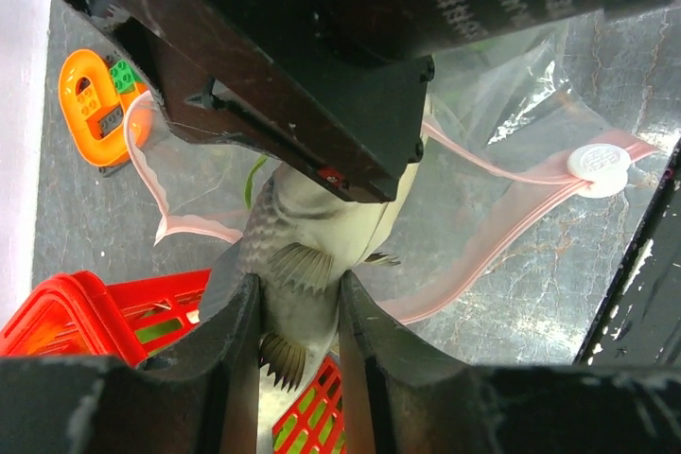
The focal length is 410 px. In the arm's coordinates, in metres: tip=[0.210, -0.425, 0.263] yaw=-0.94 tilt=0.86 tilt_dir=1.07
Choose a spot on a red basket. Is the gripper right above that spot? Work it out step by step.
Red basket: at (81, 316)
Going straight down, the gripper lands at: (426, 217)
Offset right in the picture ≈ -0.140 m
Offset up in the picture ≈ -0.037 m
Picture right, in the arm's axes = (cos(yaw), sin(yaw)) = (cos(-0.94), sin(-0.94)) = (0.590, -0.808)
Picture up, in the arm's axes = (-sin(yaw), cos(yaw)) = (0.808, 0.590)
Move = offset right * picture right + offset up * picture up = -0.140 * (0.590, -0.808) + (-0.037) * (0.808, 0.590) = (-0.112, 0.091) m
Goal = tip + move = (0.210, -0.425) + (-0.112, 0.091) = (0.098, -0.334) m
Distance to move = sqrt((-0.112)^2 + 0.091^2) = 0.144 m
Lined up (within 0.02 m)? 0.144 >= 0.02, so no
